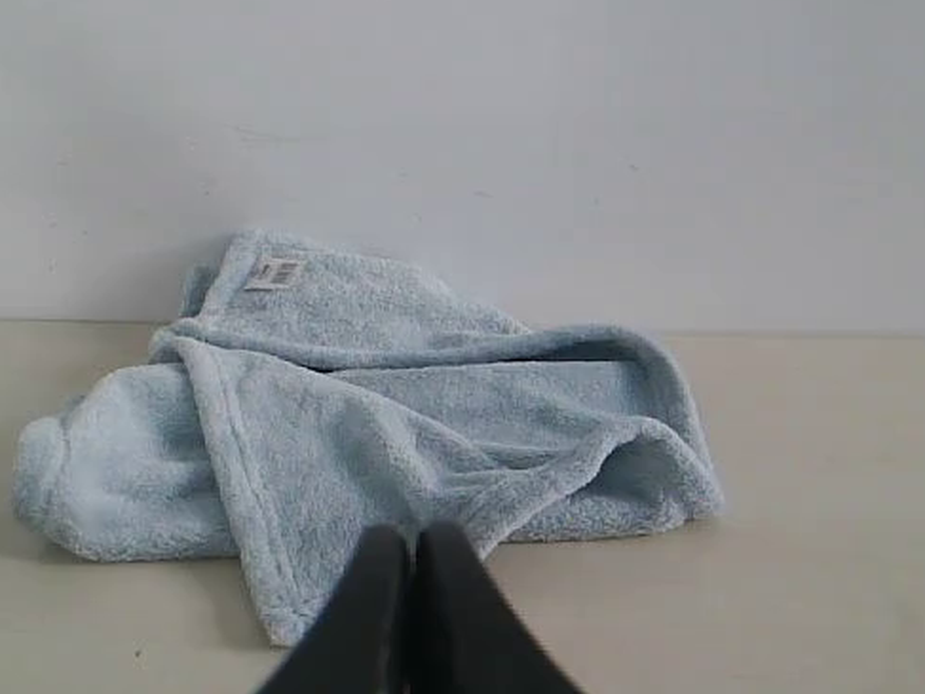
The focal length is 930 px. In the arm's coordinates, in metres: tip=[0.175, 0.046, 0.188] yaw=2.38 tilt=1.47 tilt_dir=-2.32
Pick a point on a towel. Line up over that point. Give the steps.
Towel: at (386, 419)
Going straight down, the gripper lands: below the image
Error right in the image ≈ -0.030 m
Error up in the image ≈ 0.346 m
Image right, in the arm's axes = (cos(yaw), sin(yaw)) = (cos(2.38), sin(2.38)) = (-0.724, 0.690)
Image up, in the arm's axes = (-sin(yaw), cos(yaw)) = (-0.690, -0.724)
Move = error right · image right + error up · image up = -0.030 · (-0.724, 0.690) + 0.346 · (-0.690, -0.724) = (-0.217, -0.271) m
Goal = tip + move = (0.175, 0.046) + (-0.217, -0.271) = (-0.042, -0.225) m
Length of the move = √((-0.217)² + (-0.271)²) = 0.347 m
Already lined up (within 0.02 m)? 0.347 ≥ 0.02, so no
